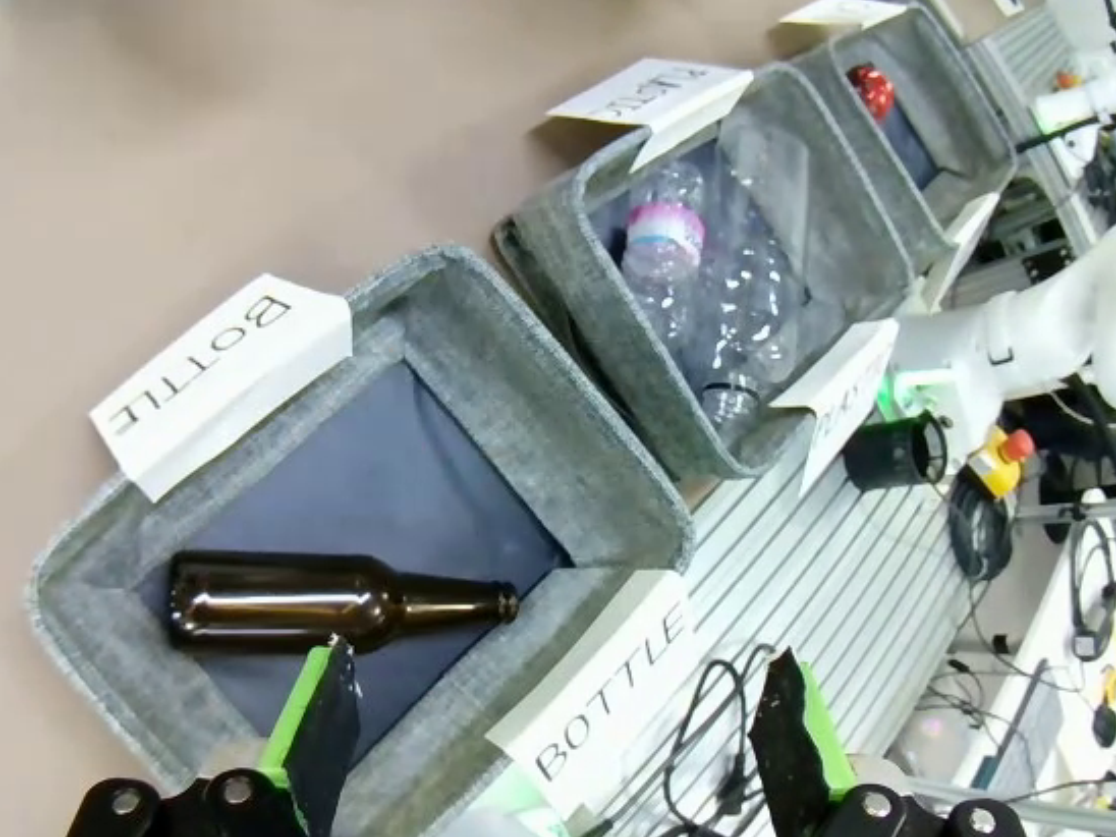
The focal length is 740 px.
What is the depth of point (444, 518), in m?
0.446
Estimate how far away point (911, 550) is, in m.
0.848
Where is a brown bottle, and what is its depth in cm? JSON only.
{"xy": [233, 603], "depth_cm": 35.2}
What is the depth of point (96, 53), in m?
0.372
